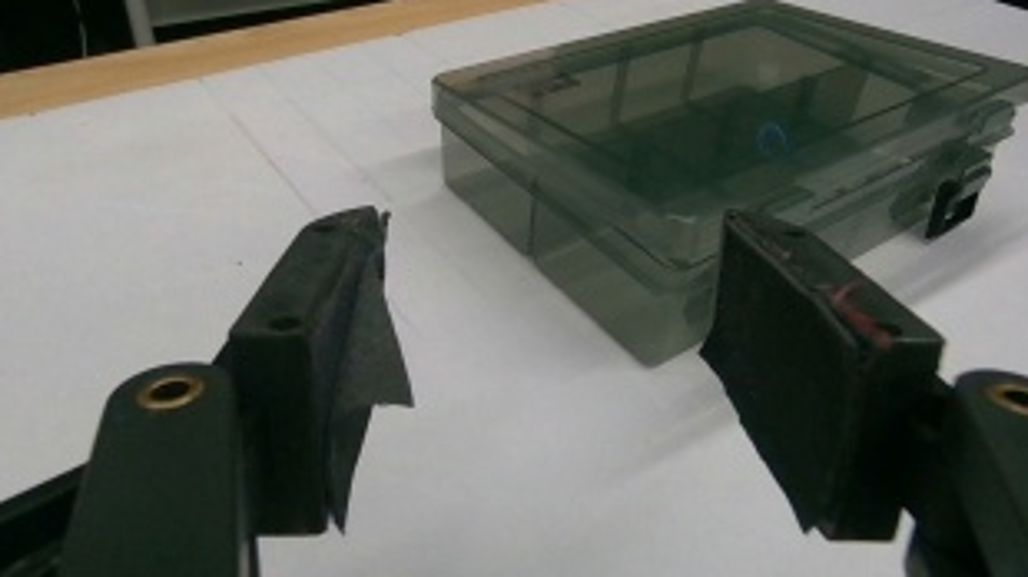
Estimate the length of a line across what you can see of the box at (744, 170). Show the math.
True size ≈ 20.3 cm
Endpoints: (498, 230), (1021, 104)
Apparent size = √((1021 − 498)² + (230 − 104)²) = 538 px
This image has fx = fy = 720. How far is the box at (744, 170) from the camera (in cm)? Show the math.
Distance = focal length × true size / apparent size = 720 × 20.3 / 538 = 27.2 cm
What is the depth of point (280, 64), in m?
0.391
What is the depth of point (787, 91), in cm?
29.8
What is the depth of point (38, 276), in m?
0.246
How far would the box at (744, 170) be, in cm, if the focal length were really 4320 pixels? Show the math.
Distance = focal length × true size / apparent size = 4320 × 20.3 / 538 = 163.0 cm
